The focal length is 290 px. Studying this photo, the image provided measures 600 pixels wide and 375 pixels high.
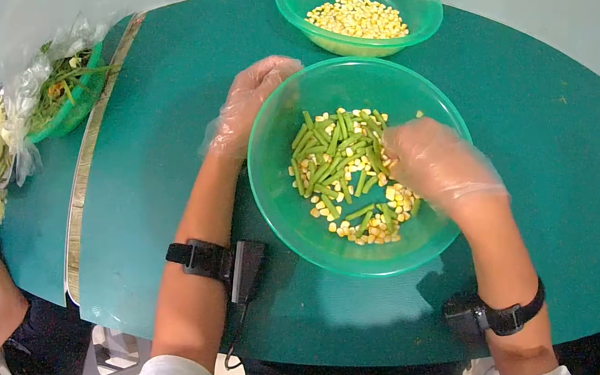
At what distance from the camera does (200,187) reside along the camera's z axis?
29.2cm

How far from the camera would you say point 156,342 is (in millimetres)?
243

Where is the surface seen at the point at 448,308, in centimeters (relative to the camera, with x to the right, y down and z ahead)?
(19.1, 15.1, 30.6)

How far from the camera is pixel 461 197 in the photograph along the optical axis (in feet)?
0.661

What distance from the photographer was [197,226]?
286 mm

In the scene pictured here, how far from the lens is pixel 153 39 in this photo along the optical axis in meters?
0.437

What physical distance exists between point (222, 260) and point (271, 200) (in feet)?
0.271

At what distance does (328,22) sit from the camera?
39.4 centimetres

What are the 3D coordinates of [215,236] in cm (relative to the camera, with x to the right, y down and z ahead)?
(-9.0, 5.0, 28.9)

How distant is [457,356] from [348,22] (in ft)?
1.778

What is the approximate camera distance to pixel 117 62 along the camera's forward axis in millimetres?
437

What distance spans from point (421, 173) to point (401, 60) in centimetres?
22.3

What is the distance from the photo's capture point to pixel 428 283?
310 millimetres

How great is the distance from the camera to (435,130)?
9.43 inches

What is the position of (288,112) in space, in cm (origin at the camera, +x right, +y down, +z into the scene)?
(-1.5, -9.1, 33.4)
